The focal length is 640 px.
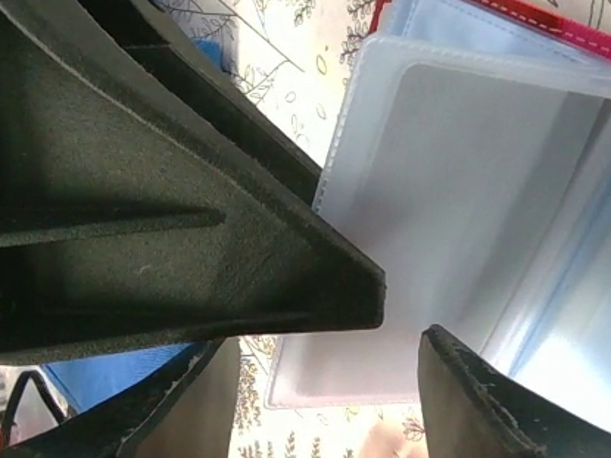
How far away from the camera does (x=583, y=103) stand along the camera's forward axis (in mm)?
131

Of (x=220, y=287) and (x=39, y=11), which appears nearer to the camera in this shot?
(x=39, y=11)

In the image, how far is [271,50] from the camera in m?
0.24

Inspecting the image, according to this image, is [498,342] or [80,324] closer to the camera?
[80,324]

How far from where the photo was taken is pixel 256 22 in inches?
9.55

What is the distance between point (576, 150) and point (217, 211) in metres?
0.08

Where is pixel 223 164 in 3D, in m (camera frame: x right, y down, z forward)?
(-0.014, -0.011, 0.111)

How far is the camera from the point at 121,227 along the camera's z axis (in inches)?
4.50

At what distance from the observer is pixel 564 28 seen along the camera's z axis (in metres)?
0.14

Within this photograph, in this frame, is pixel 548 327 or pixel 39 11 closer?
pixel 39 11

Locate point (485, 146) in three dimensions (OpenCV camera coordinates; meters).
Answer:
(0.037, -0.017, 0.129)

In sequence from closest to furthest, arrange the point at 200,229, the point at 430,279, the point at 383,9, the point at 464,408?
the point at 464,408
the point at 200,229
the point at 430,279
the point at 383,9

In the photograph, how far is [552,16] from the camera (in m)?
0.15

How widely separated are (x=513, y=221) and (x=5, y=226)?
0.10 meters

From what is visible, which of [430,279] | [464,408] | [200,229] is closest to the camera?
[464,408]

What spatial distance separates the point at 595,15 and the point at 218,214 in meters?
0.09

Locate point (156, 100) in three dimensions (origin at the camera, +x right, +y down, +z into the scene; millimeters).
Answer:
(-25, -21, 108)

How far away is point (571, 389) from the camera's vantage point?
0.15 metres

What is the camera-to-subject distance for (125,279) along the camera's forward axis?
122mm

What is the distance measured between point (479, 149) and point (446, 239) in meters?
0.02

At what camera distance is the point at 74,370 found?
41.0 cm

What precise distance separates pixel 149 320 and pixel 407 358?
0.07 m

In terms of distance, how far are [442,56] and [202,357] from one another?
0.07 meters
